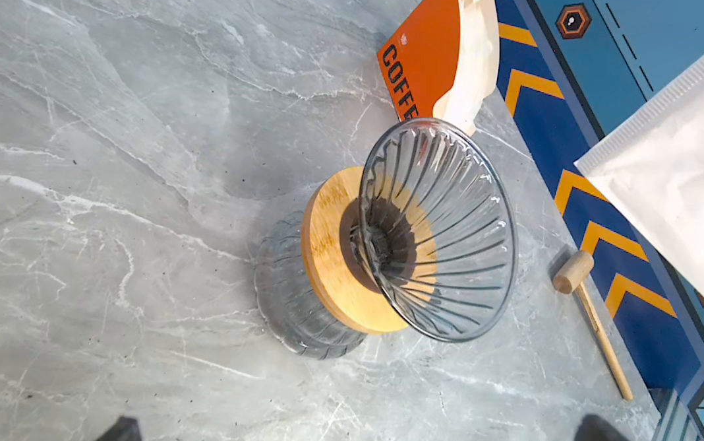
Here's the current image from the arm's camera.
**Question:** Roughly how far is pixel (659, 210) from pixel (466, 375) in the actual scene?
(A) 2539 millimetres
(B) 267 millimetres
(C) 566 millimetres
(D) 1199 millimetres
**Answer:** B

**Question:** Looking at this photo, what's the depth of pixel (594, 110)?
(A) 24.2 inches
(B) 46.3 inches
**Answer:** A

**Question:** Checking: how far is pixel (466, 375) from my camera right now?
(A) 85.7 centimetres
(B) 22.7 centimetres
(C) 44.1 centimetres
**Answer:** C

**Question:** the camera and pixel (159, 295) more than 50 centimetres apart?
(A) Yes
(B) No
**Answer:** B

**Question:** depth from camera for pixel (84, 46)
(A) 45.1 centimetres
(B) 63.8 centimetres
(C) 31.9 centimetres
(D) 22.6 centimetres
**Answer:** C

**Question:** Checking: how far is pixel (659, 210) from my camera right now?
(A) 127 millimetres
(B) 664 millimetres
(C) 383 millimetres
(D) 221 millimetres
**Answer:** D

